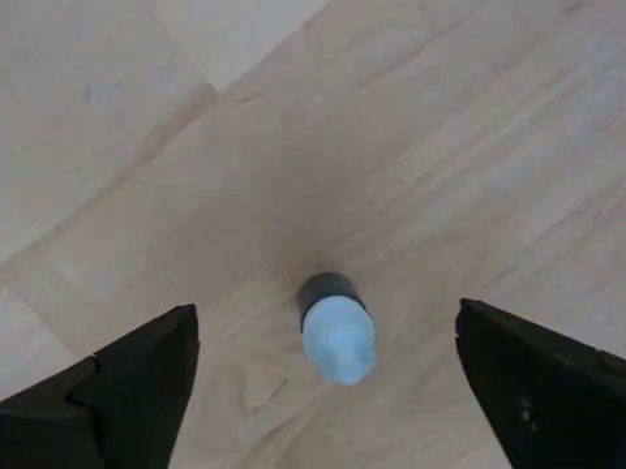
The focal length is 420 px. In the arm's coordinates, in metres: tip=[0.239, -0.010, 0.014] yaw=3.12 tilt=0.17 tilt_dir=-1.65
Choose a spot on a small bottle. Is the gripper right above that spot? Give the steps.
Small bottle: at (338, 326)
Going straight down, the gripper lands at: (323, 311)
Gap right in the picture ≈ 0.004 m
Gap up in the picture ≈ -0.003 m
Picture right, in the arm's axes = (cos(yaw), sin(yaw)) = (cos(3.12), sin(3.12)) = (-1.000, 0.022)
Picture up, in the arm's axes = (-sin(yaw), cos(yaw)) = (-0.022, -1.000)
Move = gap right × picture right + gap up × picture up = 0.004 × (-1.000, 0.022) + (-0.003) × (-0.022, -1.000) = (-0.004, 0.003) m
Target = tip + move = (0.239, -0.010) + (-0.004, 0.003) = (0.235, -0.007) m
Distance to move = √((-0.004)² + 0.003²) = 0.005 m
Lined up (within 0.02 m)? 0.005 < 0.02, so yes
